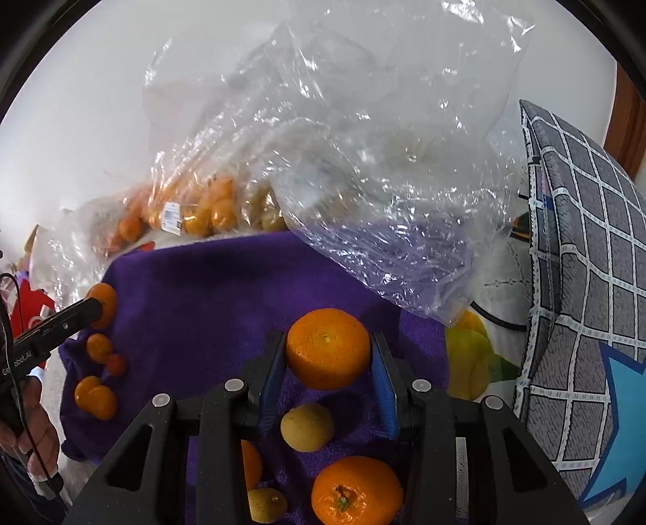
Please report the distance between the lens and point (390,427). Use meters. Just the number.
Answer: 0.070
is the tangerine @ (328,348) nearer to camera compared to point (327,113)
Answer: Yes.
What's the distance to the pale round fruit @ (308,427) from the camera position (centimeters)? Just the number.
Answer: 10.3
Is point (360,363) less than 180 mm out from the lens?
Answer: Yes.
